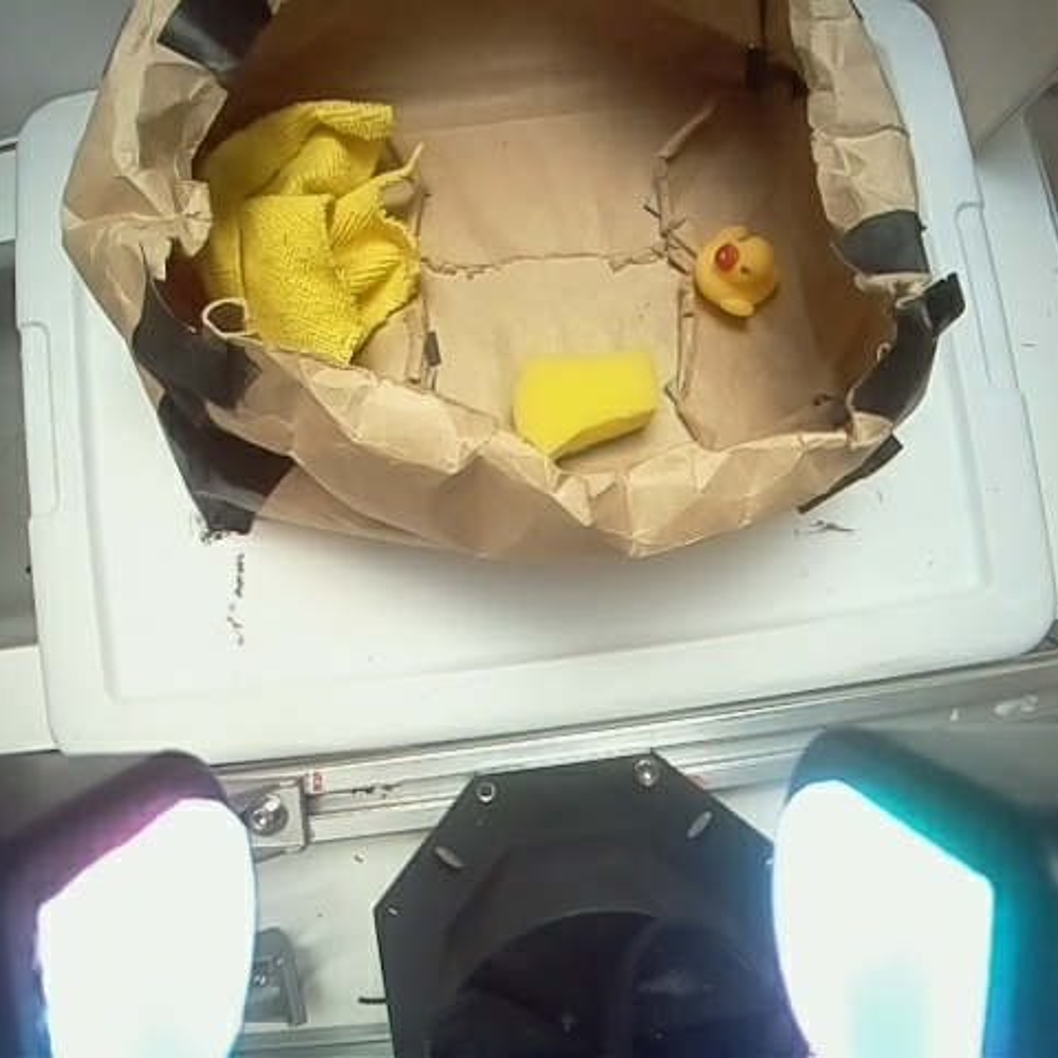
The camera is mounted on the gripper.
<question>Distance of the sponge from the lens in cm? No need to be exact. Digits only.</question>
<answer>27</answer>
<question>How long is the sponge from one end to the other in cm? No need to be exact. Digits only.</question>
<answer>5</answer>
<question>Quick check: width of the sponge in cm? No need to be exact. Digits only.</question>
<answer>3</answer>
